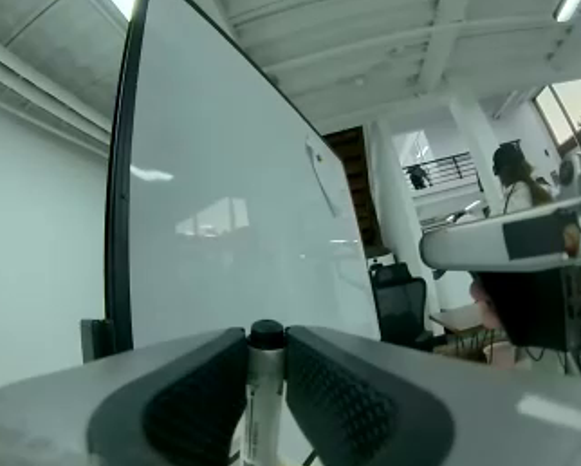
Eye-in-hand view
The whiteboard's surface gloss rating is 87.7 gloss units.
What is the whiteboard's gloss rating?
87.7 gloss units
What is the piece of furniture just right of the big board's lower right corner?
A black office chair
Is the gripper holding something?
Yes, it is.
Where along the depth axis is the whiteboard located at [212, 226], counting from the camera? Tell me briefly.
Maybe 36 cm.
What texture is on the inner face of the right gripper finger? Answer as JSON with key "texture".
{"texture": "bumpy grid"}
